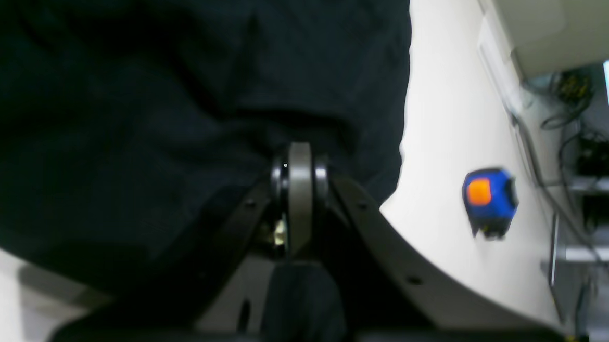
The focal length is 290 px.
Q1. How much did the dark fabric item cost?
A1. Can't tell from the photo

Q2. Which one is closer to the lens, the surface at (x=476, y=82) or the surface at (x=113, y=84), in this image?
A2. the surface at (x=113, y=84)

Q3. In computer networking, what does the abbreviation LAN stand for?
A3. Local area network

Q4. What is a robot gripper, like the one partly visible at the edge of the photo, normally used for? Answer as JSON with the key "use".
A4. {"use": "grasping and holding objects"}

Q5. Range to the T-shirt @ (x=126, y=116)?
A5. around 5.7 inches

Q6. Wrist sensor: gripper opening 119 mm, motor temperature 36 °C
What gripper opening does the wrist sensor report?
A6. 119 mm

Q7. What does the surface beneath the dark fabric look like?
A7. The fabric is lying on a plain, white or pale surface.

